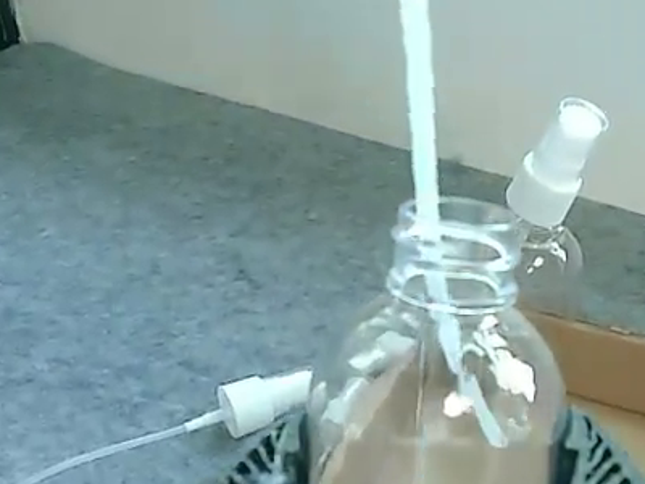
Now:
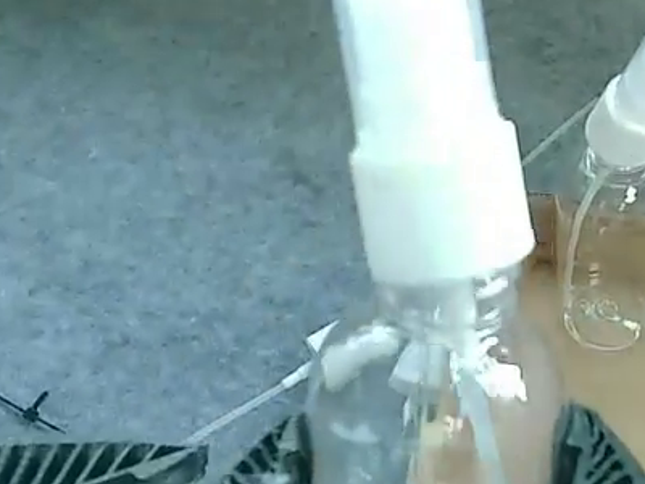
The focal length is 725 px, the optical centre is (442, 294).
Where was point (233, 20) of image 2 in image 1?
[210, 160]
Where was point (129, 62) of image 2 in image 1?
[105, 174]
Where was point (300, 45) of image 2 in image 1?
[266, 185]
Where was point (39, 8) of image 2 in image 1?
[33, 126]
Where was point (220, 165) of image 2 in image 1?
[168, 256]
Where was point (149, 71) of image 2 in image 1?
[121, 183]
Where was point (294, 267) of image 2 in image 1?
[218, 340]
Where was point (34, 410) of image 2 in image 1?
out of view
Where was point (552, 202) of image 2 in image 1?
hidden
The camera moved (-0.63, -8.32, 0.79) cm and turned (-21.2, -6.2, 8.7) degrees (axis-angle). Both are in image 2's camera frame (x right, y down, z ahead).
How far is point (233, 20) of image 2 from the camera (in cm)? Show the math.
Same point in image 1: (210, 160)
Lens distortion: small
Without the rotation = (210, 160) rotated by (21.2, 6.2, -8.7) degrees = (227, -104)
Shift in y = -104 − 20 = -124 px
Pixels from centre = -104 − 294 = -398 px
Depth = (focal length × move down − pixels from centre × move ahead) ÷ shift = (725 × (-8.32) − (-398) × 0.79) ÷ (-124) = (-6032 − (-314.42)) ÷ (-124) = -5717.58 ÷ (-124) = 46.1 cm
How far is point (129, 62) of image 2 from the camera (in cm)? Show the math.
Same point in image 1: (105, 174)
Lens distortion: small
Without the rotation = (105, 174) rotated by (21.2, 6.2, -8.7) degrees = (125, -65)
Shift in y = -65 − 62 = -127 px
Pixels from centre = -65 − 294 = -359 px
Depth = (focal length × move down − pixels from centre × move ahead) ÷ shift = (725 × (-8.32) − (-359) × 0.79) ÷ (-127) = (-6032 − (-283.61)) ÷ (-127) = -5748.39 ÷ (-127) = 45.3 cm
